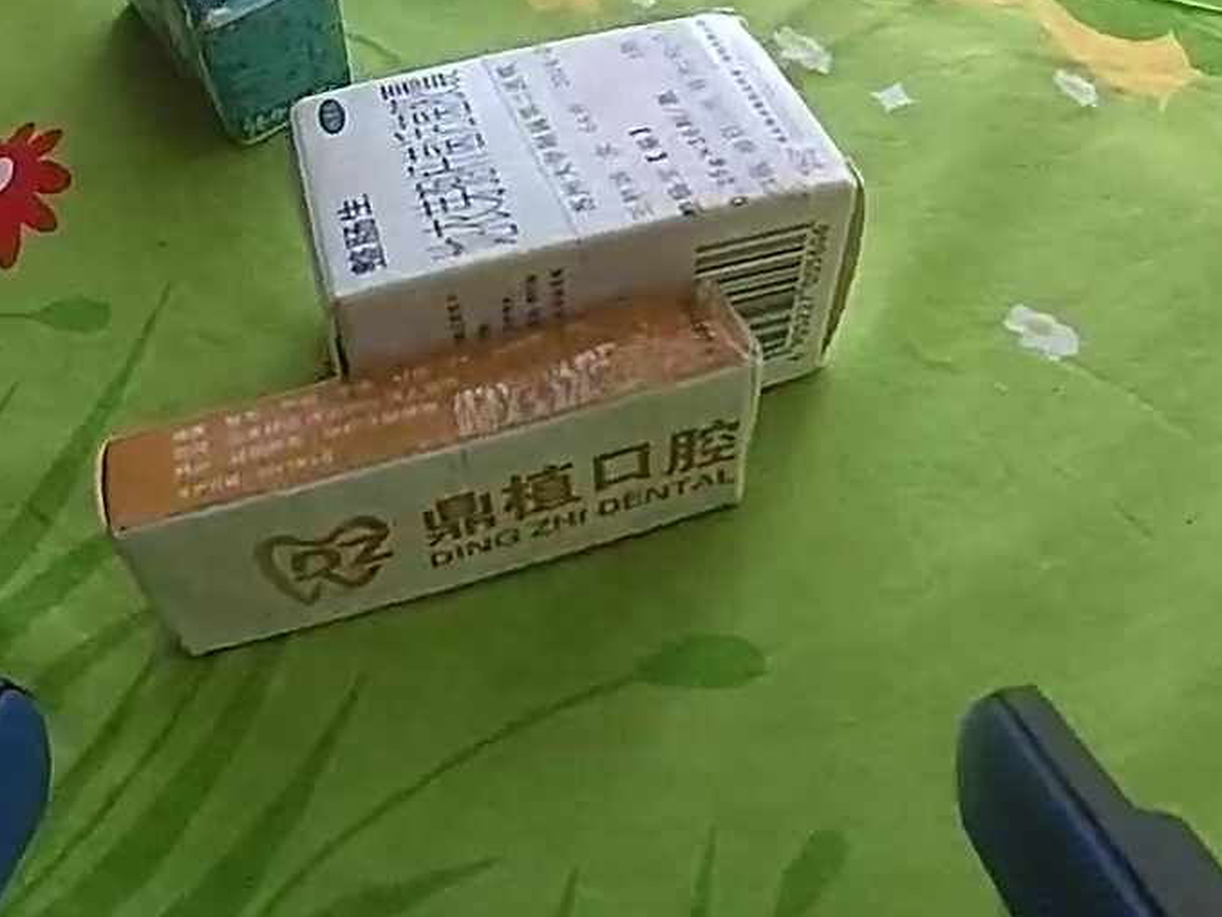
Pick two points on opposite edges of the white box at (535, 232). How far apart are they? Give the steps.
Real span ≈ 6.7 cm
Endpoints: (317, 269), (857, 178)
Span in the image = √((857 − 317)² + (269 − 178)²) = 548 px
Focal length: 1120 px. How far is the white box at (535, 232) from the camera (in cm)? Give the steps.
Distance from the camera = focal length × real span ÷ span in the image = 1120 × 6.7 ÷ 548 = 13.7 cm
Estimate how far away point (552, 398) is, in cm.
12.8
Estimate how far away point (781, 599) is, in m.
0.14
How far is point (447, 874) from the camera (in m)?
0.12
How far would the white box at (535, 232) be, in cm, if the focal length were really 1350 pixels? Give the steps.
Distance from the camera = focal length × real span ÷ span in the image = 1350 × 6.7 ÷ 548 = 16.5 cm
